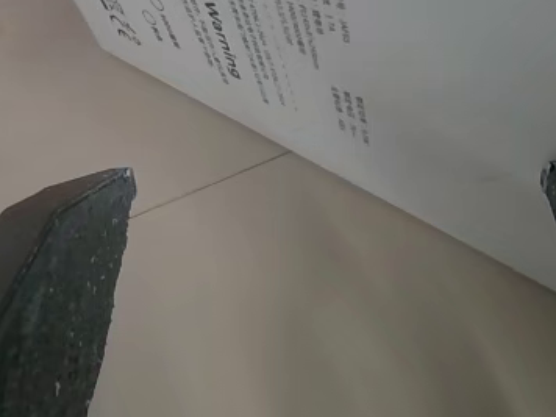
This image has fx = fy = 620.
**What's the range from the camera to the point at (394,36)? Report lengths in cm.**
I'd estimate 10.1 cm.

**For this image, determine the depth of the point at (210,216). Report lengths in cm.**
It's roughly 16.6 cm from the lens.

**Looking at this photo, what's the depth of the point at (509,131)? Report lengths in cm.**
9.8 cm, roughly.

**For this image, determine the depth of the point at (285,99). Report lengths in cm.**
It's roughly 14.7 cm from the lens.

